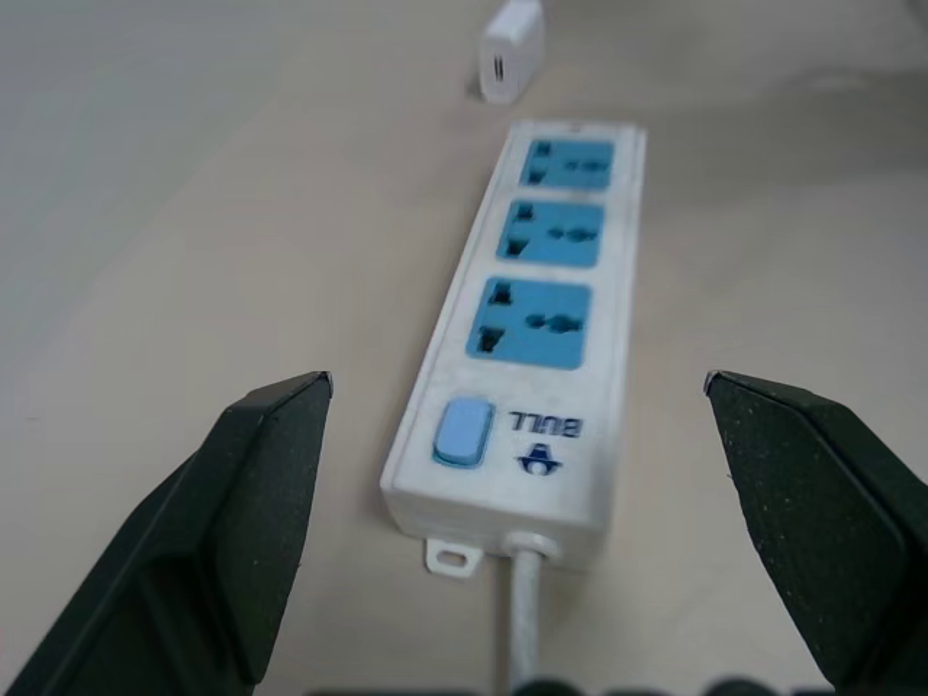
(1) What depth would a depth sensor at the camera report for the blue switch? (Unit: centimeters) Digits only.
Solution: 14.6
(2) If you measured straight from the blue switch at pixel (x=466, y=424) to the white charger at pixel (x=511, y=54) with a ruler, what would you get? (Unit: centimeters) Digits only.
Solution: 22.9
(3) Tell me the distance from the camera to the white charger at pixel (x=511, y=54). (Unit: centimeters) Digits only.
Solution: 29.5
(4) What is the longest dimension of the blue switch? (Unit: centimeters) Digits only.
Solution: 1.9
